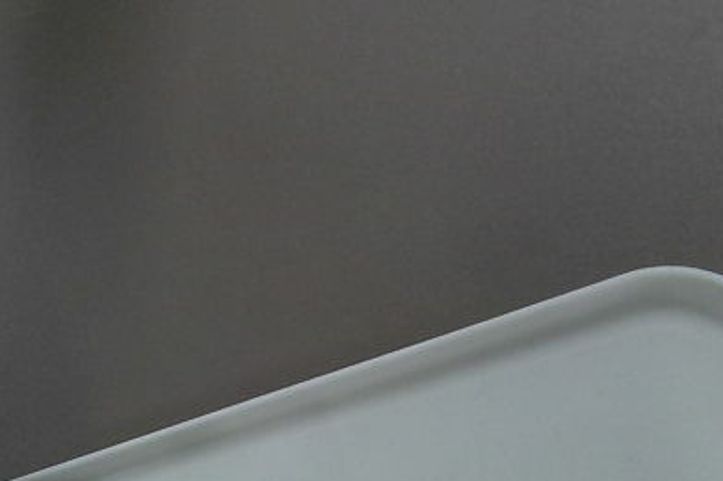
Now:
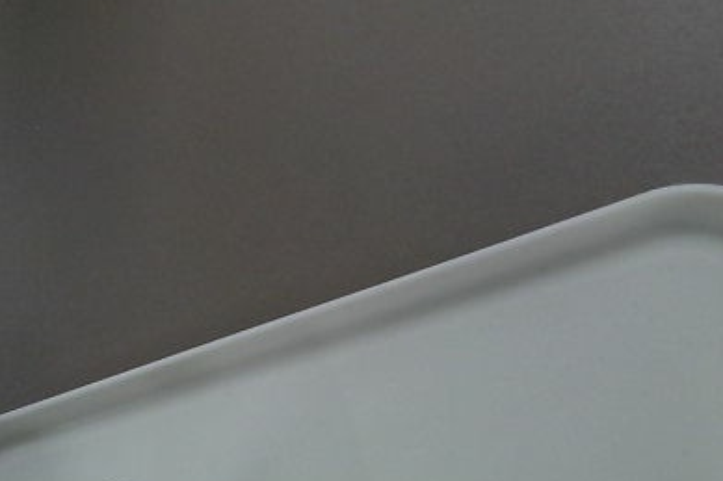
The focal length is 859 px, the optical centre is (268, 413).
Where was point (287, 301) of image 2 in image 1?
[294, 368]
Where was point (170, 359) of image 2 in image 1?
[186, 423]
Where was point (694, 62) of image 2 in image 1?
[670, 146]
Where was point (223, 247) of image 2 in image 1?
[234, 316]
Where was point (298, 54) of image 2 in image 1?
[299, 134]
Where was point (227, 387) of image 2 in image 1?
[240, 449]
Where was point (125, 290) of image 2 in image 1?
[142, 356]
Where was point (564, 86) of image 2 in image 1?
[549, 167]
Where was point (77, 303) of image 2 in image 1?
[96, 368]
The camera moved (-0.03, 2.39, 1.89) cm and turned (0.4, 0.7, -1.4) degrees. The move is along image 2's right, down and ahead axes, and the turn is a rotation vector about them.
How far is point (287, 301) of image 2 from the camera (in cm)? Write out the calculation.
Same point in image 1: (294, 368)
Lens distortion: small
Without the rotation = (294, 368) rotated by (-0.4, -0.7, 1.4) degrees = (285, 375)
Disparity in y = 375 - 301 = 74 px
Pixels from centre = 375 - 413 = -38 px
Depth = (focal length * move down - pixels from centre * move ahead) / disparity = (859 * 2.39 - (-38) * 1.89) / 74 = (2053.01 - (-71.82)) / 74 = 2124.83 / 74 = 28.7 cm
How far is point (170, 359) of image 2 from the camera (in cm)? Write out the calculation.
Same point in image 1: (186, 423)
Lens distortion: small
Without the rotation = (186, 423) rotated by (-0.4, -0.7, 1.4) degrees = (175, 427)
Disparity in y = 427 - 359 = 68 px
Pixels from centre = 427 - 413 = 14 px
Depth = (focal length * move down - pixels from centre * move ahead) / disparity = (859 * 2.39 - 14 * 1.89) / 68 = (2053.01 - 26.46) / 68 = 2026.55 / 68 = 29.8 cm
